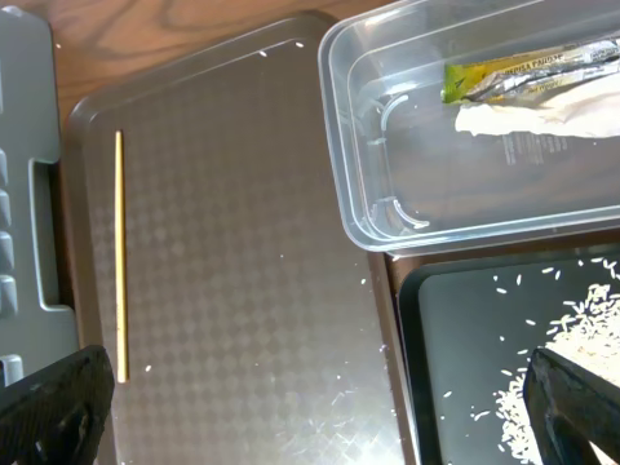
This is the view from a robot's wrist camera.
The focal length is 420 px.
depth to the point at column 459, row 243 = 29.7 cm
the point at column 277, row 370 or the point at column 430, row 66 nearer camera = the point at column 430, row 66
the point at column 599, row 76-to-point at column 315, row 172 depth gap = 8.7 cm
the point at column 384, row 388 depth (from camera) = 31.4 cm
